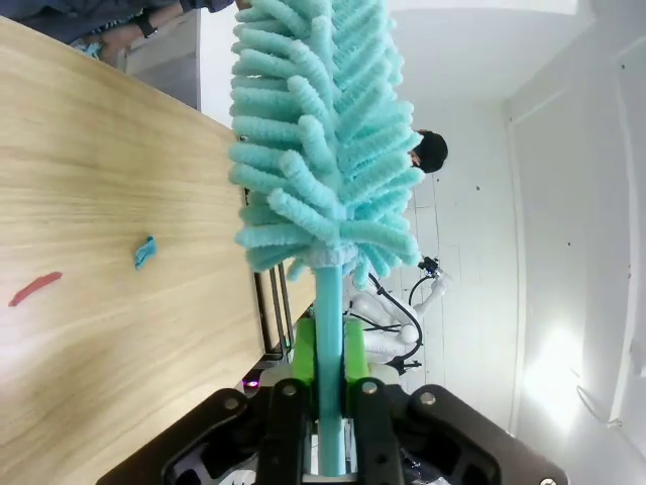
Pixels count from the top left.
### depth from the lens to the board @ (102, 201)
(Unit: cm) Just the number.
37.1

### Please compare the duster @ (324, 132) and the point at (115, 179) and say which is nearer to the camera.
duster @ (324, 132)

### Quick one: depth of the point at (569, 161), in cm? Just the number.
225.2

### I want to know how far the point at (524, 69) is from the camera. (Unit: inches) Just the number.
96.4

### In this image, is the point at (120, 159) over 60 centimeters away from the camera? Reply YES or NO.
NO

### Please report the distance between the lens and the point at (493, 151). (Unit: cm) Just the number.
320.8

